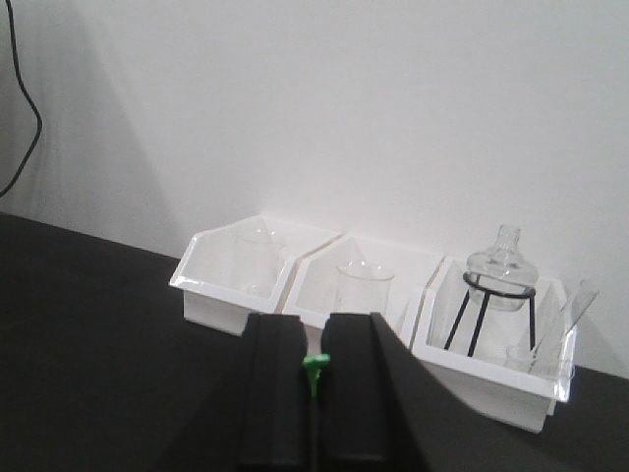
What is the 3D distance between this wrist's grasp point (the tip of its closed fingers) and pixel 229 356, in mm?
486

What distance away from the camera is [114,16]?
0.882m

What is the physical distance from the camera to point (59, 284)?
721mm

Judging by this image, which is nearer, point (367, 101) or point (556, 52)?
point (556, 52)

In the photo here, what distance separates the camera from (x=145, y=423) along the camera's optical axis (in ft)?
1.457

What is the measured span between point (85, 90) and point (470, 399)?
2.778 feet

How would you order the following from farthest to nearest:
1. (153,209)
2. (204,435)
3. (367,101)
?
(153,209)
(367,101)
(204,435)

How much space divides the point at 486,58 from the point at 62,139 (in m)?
0.791

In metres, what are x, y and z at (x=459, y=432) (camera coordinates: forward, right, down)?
(0.074, 0.022, 0.032)

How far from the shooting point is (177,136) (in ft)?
2.854

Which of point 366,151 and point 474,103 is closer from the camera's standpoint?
point 474,103

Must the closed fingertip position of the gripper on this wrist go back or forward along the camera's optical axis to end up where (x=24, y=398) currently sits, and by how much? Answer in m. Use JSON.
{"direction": "forward", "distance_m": 0.337}

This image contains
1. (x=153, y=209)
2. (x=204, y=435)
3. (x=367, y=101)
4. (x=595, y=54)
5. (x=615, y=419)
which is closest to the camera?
(x=204, y=435)

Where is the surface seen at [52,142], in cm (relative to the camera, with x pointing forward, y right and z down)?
(97.5, -51.9, -15.6)

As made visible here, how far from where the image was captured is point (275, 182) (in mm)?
813

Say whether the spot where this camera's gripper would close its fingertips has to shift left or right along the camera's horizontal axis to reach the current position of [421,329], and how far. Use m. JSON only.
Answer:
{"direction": "right", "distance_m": 0.118}

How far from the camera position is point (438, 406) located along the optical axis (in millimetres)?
81

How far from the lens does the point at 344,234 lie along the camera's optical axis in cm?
77.9

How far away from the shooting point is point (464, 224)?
0.711m

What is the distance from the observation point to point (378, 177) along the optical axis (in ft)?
2.448

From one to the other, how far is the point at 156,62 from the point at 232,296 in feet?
1.598

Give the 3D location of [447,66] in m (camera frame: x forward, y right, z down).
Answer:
(0.687, 0.189, -0.217)

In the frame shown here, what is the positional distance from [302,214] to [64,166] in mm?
514

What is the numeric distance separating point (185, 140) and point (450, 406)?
0.840 meters

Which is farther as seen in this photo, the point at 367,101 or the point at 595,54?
the point at 367,101

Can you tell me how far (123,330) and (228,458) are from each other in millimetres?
590

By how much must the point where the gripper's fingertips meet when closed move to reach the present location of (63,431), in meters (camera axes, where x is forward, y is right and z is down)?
(0.301, -0.215, 0.152)
